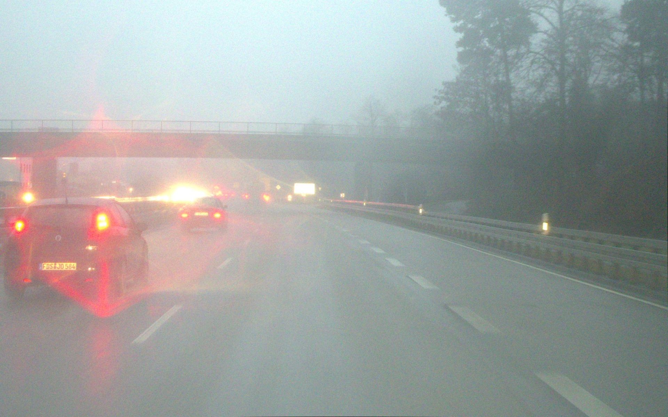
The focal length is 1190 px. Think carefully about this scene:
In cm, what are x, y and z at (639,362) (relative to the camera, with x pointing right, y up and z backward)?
(293, -149, -1135)

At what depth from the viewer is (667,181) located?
135 ft

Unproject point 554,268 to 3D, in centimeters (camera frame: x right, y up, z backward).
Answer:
(565, -163, -3024)

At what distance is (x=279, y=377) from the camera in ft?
32.7

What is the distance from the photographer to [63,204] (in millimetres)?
15372

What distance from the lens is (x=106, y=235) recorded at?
1548 centimetres

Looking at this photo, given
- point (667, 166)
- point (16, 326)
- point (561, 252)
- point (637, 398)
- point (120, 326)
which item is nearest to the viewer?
point (637, 398)

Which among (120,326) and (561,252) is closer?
(120,326)

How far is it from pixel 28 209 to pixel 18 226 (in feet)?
0.84

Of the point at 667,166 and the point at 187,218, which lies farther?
the point at 187,218

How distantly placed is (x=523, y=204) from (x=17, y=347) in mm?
17828

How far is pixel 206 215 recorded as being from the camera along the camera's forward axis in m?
44.0

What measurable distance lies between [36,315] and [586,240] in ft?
58.7

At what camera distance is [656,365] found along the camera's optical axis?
36.4 feet

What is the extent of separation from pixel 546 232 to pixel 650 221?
42.2 ft

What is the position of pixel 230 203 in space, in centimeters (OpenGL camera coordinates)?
(-375, 1, -4403)

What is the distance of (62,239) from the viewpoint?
50.2 feet

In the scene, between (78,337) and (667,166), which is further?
(667,166)

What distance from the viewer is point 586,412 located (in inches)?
338

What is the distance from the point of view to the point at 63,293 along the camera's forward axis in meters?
15.2

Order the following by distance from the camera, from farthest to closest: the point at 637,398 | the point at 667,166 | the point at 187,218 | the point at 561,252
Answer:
the point at 187,218
the point at 667,166
the point at 561,252
the point at 637,398

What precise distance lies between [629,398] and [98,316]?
8.06 metres

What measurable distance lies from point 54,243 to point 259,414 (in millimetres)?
7731
